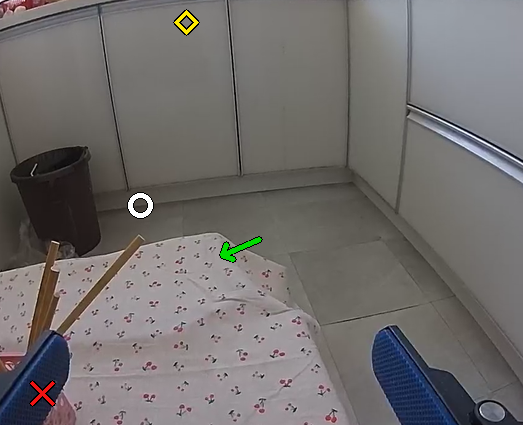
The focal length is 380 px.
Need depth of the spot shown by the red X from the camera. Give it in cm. 8.1
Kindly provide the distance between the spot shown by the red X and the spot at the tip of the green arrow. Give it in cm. 51.3
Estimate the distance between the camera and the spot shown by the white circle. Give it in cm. 132.8
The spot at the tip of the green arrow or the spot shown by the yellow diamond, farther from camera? spot shown by the yellow diamond
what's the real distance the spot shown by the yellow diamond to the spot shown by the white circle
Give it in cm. 66.5
